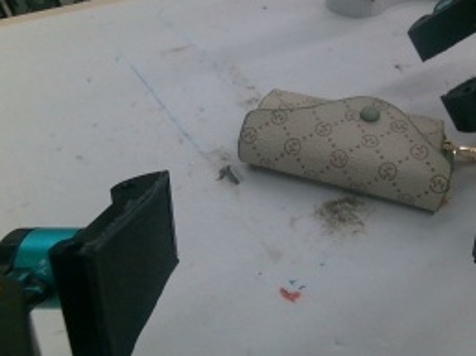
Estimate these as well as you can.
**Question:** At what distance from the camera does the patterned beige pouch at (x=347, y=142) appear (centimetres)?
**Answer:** 20 cm.

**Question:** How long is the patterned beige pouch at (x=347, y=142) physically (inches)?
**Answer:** 4 in.

